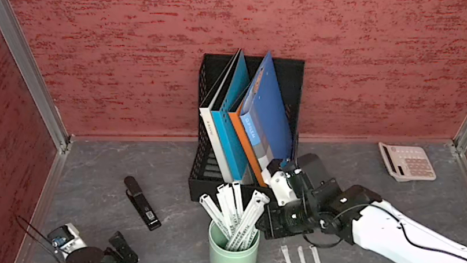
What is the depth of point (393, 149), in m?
1.180
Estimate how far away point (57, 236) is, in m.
0.725
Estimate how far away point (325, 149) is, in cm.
122.6
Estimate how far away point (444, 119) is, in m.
1.214
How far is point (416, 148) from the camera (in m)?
1.210
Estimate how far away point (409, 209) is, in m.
1.079
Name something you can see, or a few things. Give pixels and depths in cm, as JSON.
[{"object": "teal book", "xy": [223, 121], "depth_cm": 87.9}, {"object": "black stapler", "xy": [133, 192], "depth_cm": 106.5}, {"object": "blue folder", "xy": [269, 124], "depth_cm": 101.8}]
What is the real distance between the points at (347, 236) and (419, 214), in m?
0.529
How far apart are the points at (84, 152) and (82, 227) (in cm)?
25.8
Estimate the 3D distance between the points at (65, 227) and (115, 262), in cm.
10.9
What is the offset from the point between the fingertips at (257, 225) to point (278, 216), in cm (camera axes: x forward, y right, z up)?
-9.4, 3.4, 2.5
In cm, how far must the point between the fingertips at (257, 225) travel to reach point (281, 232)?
10.3
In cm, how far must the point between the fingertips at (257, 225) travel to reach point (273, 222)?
10.8
